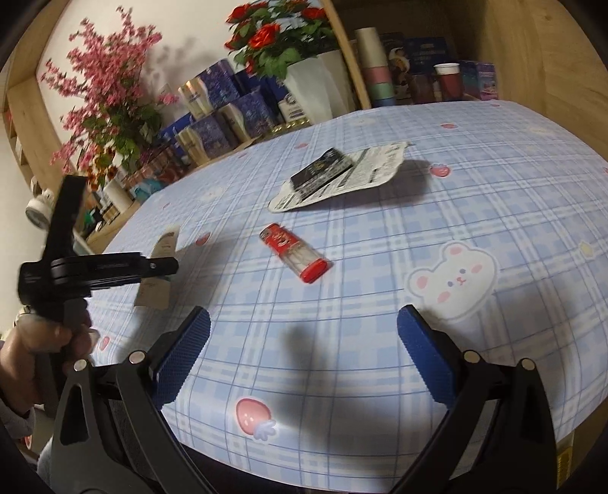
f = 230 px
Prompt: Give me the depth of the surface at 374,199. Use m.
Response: 0.214 meters

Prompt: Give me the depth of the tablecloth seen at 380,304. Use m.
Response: 0.136 meters

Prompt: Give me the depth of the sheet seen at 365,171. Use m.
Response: 0.190 meters

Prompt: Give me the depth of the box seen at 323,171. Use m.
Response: 0.223 meters

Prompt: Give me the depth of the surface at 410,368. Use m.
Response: 0.101 meters

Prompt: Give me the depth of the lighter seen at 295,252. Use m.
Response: 0.187 meters

